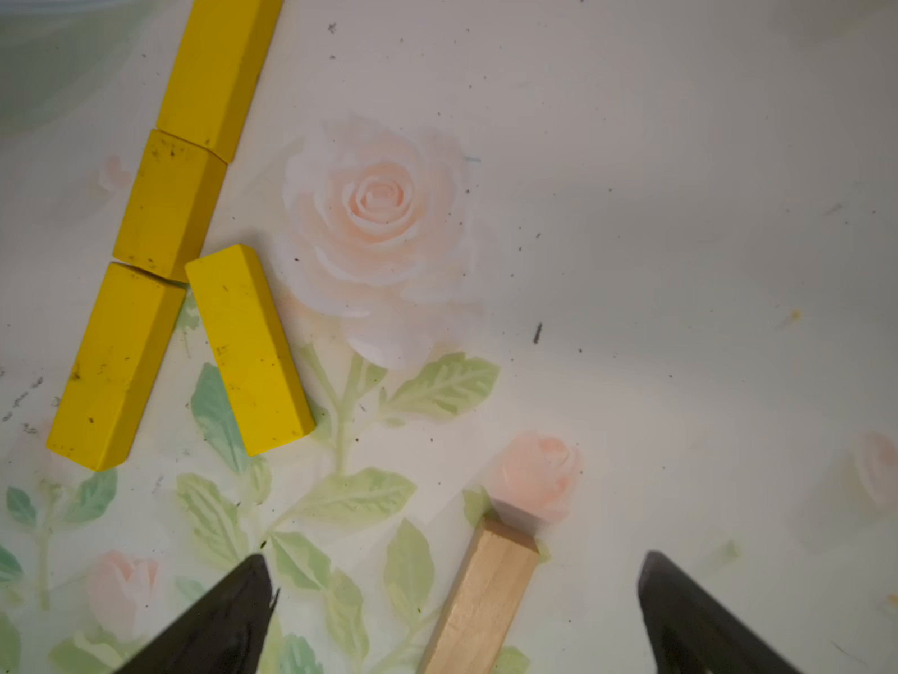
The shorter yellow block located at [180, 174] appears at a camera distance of 7.1 in.
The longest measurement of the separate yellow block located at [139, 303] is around 3.6 in.
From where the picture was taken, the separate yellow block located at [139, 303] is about 7.1 in away.
